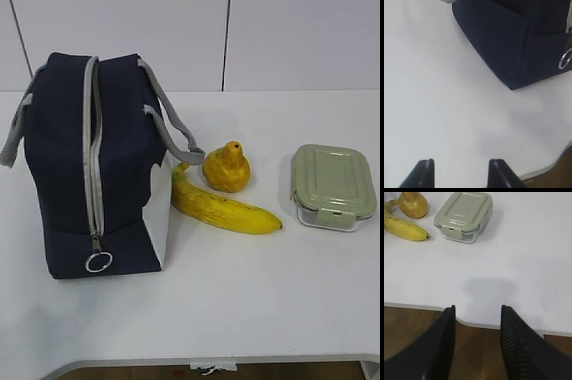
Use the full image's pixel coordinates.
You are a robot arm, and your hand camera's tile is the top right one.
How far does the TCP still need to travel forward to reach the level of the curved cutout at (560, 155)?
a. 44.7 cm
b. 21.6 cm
b
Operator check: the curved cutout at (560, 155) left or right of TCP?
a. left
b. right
b
